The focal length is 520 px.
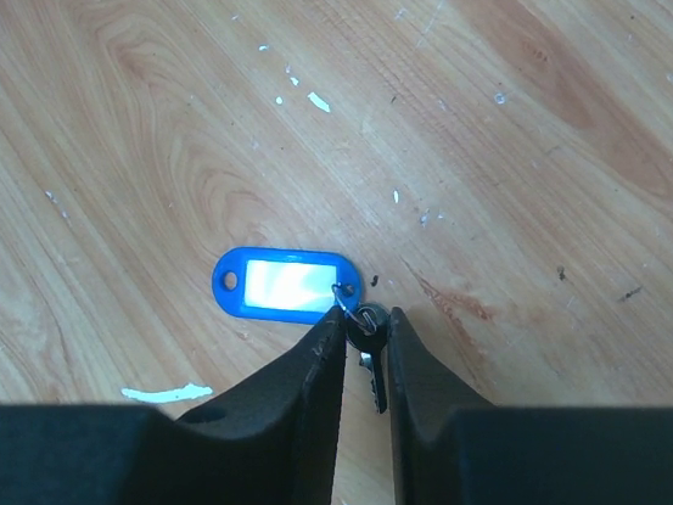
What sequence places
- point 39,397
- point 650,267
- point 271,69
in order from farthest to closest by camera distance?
point 39,397 → point 271,69 → point 650,267

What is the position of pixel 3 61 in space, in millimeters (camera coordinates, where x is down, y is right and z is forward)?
(-70, -121, 202)

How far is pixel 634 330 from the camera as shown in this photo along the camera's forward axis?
132 mm

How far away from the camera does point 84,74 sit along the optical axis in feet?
0.623

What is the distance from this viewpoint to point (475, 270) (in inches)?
5.73

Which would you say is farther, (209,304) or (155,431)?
(209,304)

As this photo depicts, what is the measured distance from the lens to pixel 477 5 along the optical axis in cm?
14.7

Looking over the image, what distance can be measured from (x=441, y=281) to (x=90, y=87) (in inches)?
5.44

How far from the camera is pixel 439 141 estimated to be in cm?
14.9

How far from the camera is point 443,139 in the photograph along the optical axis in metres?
0.149

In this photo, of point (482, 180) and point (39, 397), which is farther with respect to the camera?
point (39, 397)

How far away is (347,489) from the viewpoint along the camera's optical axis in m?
0.157

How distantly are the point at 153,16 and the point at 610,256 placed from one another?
164 millimetres

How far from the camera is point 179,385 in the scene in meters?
0.176

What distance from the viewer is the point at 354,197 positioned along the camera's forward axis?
157 mm

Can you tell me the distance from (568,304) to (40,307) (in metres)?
0.177

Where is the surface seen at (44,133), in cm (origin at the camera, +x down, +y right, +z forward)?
(-4.2, -10.3, 19.5)

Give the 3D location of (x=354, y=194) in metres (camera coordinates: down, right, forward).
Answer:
(-0.018, 0.006, 0.157)

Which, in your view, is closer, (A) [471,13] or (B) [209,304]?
(A) [471,13]

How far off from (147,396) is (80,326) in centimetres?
3.5

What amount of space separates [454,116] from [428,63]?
1.8cm

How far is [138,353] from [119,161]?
6.5 cm

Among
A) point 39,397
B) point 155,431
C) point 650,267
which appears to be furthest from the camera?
point 39,397
